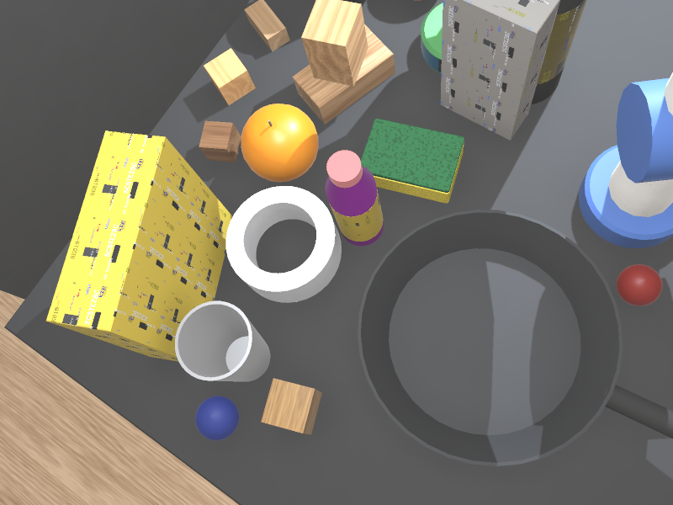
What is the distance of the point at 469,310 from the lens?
629mm

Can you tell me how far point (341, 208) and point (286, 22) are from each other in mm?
323

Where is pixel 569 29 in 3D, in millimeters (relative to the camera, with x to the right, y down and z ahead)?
(215, -207, 578)

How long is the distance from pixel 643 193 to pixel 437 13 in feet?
1.007

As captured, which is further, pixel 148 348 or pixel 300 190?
pixel 300 190

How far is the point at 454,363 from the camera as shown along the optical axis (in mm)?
615

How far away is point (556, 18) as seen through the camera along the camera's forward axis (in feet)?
1.820

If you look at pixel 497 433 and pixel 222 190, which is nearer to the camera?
pixel 497 433

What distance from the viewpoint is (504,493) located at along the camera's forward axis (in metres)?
0.577

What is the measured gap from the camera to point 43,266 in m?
1.032

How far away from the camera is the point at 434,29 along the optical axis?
2.293ft

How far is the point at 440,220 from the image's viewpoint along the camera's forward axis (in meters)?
0.620

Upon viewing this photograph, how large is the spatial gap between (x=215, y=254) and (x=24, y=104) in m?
0.398

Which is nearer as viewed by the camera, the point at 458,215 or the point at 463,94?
the point at 458,215

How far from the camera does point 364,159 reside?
66.2cm

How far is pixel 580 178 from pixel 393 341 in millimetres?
263

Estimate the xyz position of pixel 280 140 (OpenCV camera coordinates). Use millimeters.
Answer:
(-57, -115, 639)
